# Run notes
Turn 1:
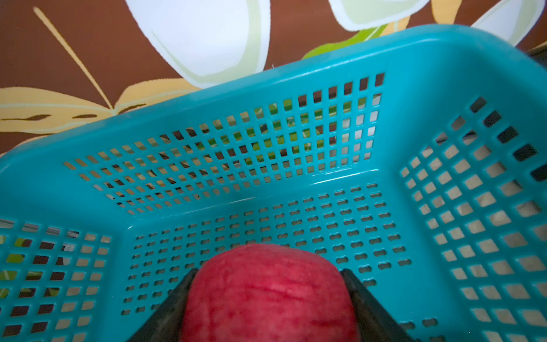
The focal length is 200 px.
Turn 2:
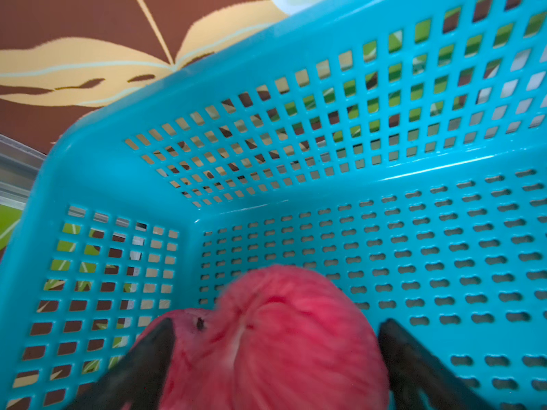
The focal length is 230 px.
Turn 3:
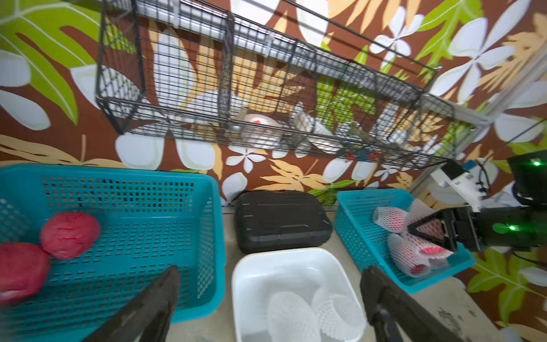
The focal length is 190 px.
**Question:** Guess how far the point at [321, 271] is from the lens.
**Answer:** 17.7 inches.

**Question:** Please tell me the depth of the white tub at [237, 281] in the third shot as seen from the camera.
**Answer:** Close to 13.8 inches.

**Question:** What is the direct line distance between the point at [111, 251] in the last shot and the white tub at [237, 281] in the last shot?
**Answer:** It comes to 9.7 inches.

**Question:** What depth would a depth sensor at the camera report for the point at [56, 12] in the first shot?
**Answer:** Around 4.0 inches.

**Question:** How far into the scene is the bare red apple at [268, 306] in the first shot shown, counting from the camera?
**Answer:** That's 2.3 inches.

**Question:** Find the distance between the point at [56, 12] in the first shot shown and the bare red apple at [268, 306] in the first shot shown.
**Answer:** roughly 6.7 inches

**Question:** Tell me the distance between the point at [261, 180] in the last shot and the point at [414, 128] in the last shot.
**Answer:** Close to 18.5 inches.

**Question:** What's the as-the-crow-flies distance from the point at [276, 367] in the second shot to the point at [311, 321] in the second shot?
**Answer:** They're about 0.7 inches apart.

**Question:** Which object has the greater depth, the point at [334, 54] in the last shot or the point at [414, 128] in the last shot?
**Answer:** That would be the point at [414, 128] in the last shot.

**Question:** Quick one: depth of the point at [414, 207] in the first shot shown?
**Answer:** Maybe 6.3 inches.

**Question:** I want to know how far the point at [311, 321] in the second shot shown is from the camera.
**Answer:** I'd estimate 3.1 inches.

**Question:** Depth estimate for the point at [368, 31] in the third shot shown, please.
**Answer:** I'd say 13.8 inches.

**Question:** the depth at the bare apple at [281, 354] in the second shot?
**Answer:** Looks like 2.8 inches.

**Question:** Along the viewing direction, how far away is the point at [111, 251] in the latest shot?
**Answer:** I'd estimate 14.4 inches.

